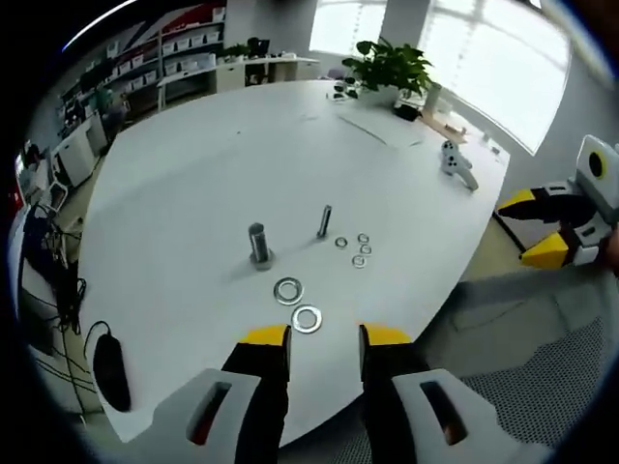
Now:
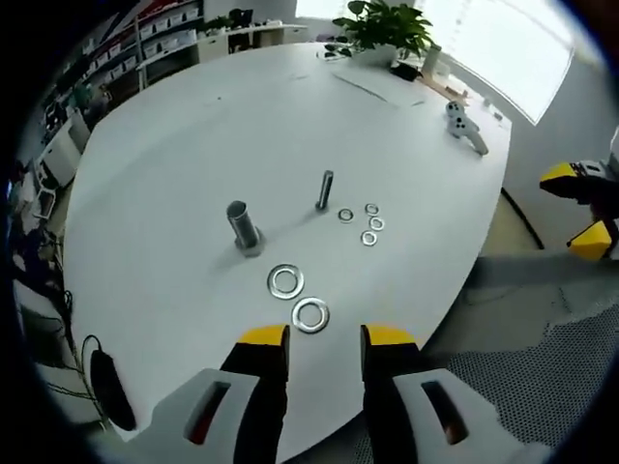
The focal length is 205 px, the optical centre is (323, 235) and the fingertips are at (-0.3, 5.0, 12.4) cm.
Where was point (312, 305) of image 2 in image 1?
[308, 311]
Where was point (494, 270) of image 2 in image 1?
[475, 293]
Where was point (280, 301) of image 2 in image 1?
[283, 306]
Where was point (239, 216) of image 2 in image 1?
[258, 234]
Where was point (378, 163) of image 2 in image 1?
[372, 200]
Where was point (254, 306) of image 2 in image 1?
[260, 311]
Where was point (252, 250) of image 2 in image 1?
[264, 265]
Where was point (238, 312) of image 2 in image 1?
[247, 313]
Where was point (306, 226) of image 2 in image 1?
[308, 249]
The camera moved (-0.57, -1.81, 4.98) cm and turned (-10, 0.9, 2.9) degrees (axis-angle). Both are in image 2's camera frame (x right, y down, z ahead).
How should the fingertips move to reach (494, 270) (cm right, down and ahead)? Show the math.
In image 1: (475, 293)
Lens distortion: too large to triangulate
Estimated depth ≈ 21.7 cm
Right of the camera ≈ 24.8 cm
Down from the camera ≈ 5.1 cm
From the fingertips = (right, down, depth) − fingertips = (24.8, 5.1, 21.7) − (-0.3, 5.0, 12.4) = (25.1, 0.1, 9.3) cm
If I closed now, would that point be between the fingertips? no
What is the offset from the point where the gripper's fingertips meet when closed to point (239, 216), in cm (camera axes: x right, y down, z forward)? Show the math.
In image 1: (258, 234)
Lens distortion: too large to triangulate
Estimated depth ≈ 15.0 cm
Right of the camera ≈ -6.6 cm
Down from the camera ≈ -1.5 cm
From the fingertips = (right, down, depth) − fingertips = (-6.6, -1.5, 15.0) − (-0.3, 5.0, 12.4) = (-6.3, -6.5, 2.6) cm
If I closed now, would that point be between the fingertips? no
